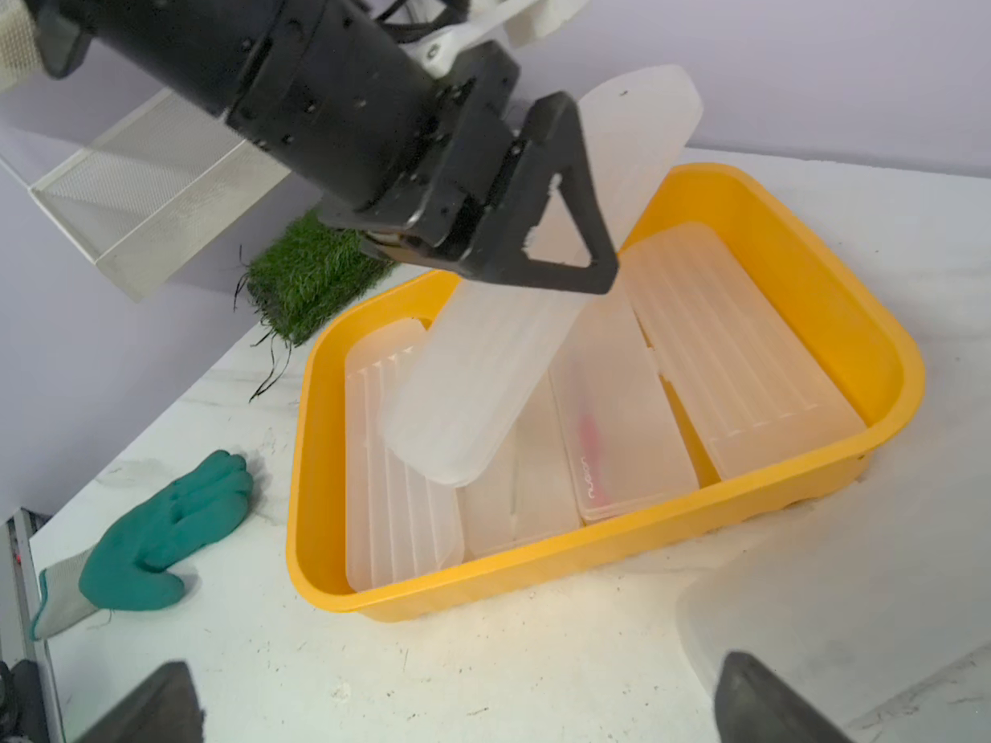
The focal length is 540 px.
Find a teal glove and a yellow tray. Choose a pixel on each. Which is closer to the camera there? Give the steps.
Teal glove: pixel (197, 508), depth: about 47.0 cm
Yellow tray: pixel (846, 327), depth: about 29.9 cm
Depths: 29.9 < 47.0
Closer to the camera: yellow tray
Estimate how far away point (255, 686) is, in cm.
36.8
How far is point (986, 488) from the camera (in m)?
0.273
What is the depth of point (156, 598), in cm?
43.3
